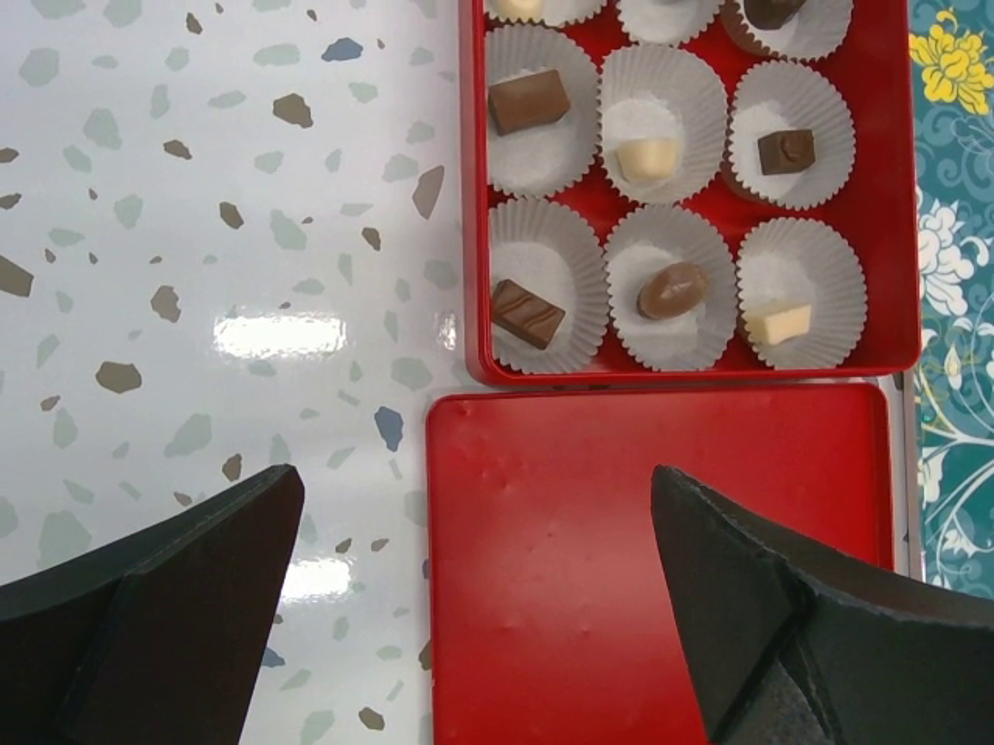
The brown bar at (x=519, y=311) closer than 70 millimeters to the fingertips? Answer: no
Operator check: the red box at (x=872, y=210) left or right of TCP? Reply in plain English. Answer: With the gripper as reference, the red box at (x=872, y=210) sits to the right.
What depth does the camera see the oval brown chocolate at (x=674, y=291) at, in mm? Roughly is fine. Reply in plain English. Answer: In this image, the depth of the oval brown chocolate at (x=674, y=291) is roughly 290 millimeters.
gap between jaw tips and the red lid, in mm? Roughly is fine. Reply in plain English. Answer: The Euclidean distance from the gripper fingertips to the red lid is 190 millimeters.
what sideways move puts the gripper in line with the oval brown chocolate at (x=674, y=291), in mm? Roughly is fine. Reply in plain English. Answer: To line the gripper up with the oval brown chocolate at (x=674, y=291), it needs to move 90 millimeters right.
Given the gripper's current pointing direction, how far ahead of the fingertips is the red box at (x=872, y=210), in mm? Roughly is fine. Reply in plain English. Answer: To be level with the red box at (x=872, y=210), the gripper must still advance 175 millimeters.
